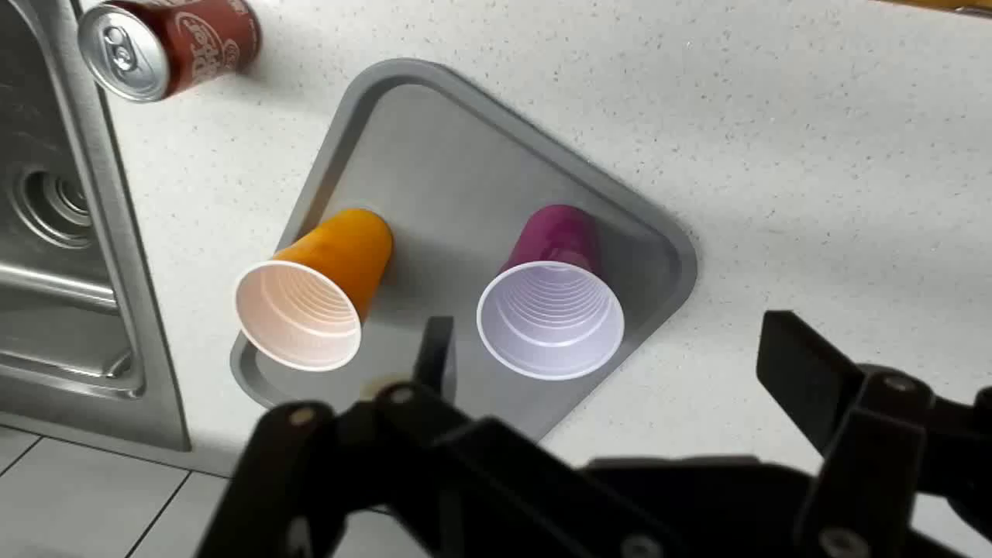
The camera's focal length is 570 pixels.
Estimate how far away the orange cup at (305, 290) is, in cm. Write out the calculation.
Physical size ~ 11.6 cm
Endpoints: (281, 363), (331, 217)
Size in the image = sqrt((331 - 281)**2 + (363 - 217)**2) = 154 px
Depth = focal length * physical size / size in the image = 570 * 11.6 / 154 = 42.9 cm
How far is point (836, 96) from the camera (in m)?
0.372
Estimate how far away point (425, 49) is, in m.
0.398
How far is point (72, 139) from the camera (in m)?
0.481
